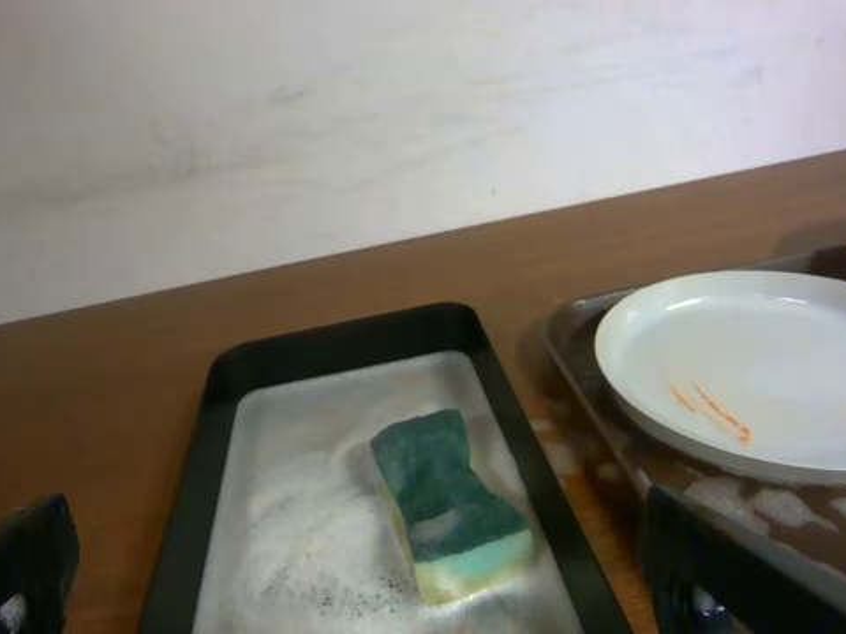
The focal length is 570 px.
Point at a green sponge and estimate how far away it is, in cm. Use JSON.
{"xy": [448, 502], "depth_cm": 26.4}
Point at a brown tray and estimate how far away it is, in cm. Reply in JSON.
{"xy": [570, 344], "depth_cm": 40.1}
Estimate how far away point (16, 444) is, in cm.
43.6
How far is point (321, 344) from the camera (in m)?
0.412
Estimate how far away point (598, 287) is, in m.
0.461
